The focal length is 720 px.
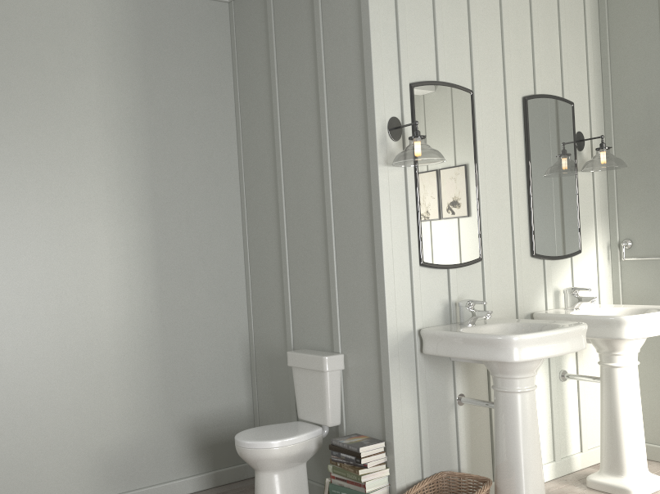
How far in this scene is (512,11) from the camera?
385cm

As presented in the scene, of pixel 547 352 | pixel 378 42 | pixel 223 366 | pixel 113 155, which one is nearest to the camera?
pixel 547 352

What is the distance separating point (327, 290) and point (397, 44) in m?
1.19

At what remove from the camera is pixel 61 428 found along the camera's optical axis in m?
3.45

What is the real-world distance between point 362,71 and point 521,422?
1686 millimetres

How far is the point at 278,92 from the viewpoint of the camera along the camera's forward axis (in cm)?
382

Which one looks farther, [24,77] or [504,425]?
[24,77]

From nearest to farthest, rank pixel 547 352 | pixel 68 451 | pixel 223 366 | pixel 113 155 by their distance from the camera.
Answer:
pixel 547 352, pixel 68 451, pixel 113 155, pixel 223 366

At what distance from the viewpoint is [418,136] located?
10.4 feet

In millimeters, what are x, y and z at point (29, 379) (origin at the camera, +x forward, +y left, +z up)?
(3368, 1448, -640)

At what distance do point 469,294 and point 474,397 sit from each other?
50cm

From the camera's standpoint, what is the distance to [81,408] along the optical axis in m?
3.52

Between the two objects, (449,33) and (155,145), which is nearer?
(449,33)

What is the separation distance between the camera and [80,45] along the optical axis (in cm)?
361

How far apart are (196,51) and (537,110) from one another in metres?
1.86

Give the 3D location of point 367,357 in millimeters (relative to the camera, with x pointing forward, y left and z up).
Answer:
(3346, -170, -512)

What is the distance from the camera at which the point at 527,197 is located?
3866 millimetres

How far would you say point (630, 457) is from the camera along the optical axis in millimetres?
3630

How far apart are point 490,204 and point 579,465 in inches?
61.1

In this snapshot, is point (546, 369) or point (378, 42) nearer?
point (378, 42)

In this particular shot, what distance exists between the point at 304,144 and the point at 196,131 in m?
0.71

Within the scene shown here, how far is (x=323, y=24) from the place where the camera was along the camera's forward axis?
3503 millimetres

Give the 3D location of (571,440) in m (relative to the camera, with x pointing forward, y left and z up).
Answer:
(4.02, -1.31, -1.06)
